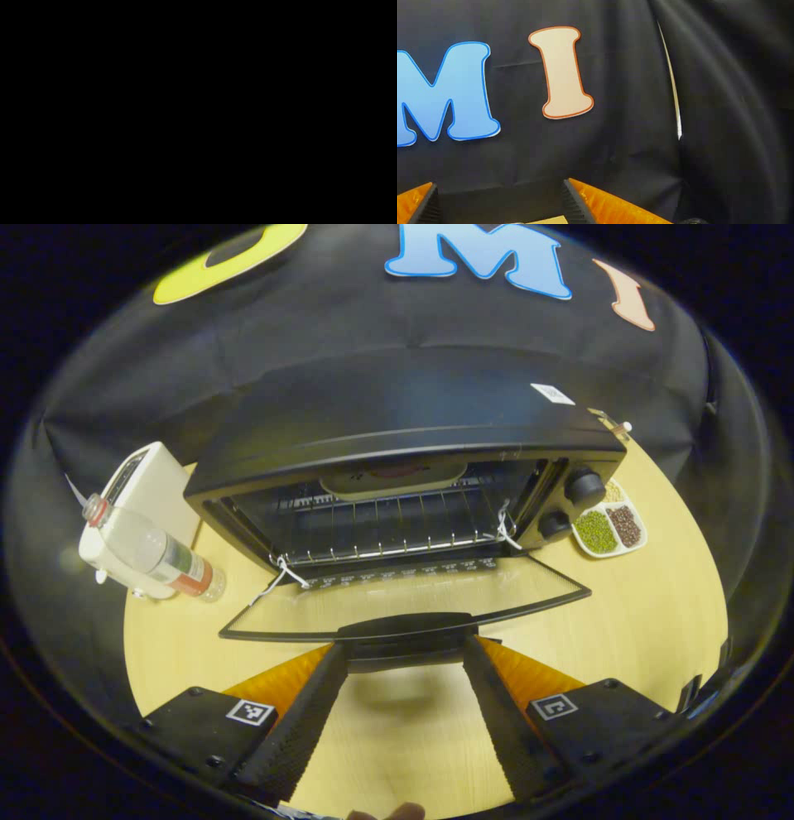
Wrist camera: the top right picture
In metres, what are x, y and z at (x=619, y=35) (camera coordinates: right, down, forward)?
(0.098, -0.287, 0.826)

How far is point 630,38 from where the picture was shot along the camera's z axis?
0.832 metres

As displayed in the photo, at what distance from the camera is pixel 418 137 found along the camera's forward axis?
1.757 feet

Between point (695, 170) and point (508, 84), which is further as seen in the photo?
point (695, 170)

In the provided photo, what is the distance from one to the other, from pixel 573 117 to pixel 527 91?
6.85 inches

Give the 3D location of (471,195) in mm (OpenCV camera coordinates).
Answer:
(-333, 289, 627)

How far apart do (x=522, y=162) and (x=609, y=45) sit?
19.87 inches

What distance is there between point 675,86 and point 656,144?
232 millimetres

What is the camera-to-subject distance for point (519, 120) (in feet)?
2.245

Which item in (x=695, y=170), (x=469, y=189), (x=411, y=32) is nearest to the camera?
(x=411, y=32)

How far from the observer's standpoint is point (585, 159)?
2.652ft

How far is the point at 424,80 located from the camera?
529 millimetres

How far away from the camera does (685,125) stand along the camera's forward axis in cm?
82.6

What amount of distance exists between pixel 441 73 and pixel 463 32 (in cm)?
14.8

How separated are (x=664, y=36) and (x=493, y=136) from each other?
0.681m

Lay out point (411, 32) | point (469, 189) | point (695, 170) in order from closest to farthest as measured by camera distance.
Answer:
point (411, 32)
point (469, 189)
point (695, 170)

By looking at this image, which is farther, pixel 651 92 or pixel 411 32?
pixel 651 92

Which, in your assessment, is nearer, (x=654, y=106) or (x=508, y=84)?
(x=508, y=84)

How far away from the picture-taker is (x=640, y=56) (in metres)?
0.842

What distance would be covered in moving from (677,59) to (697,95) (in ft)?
0.505

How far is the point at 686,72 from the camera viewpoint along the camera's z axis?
0.789m

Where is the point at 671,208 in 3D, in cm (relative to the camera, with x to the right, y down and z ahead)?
(33.5, 41.6, 89.4)

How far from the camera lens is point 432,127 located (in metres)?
0.550
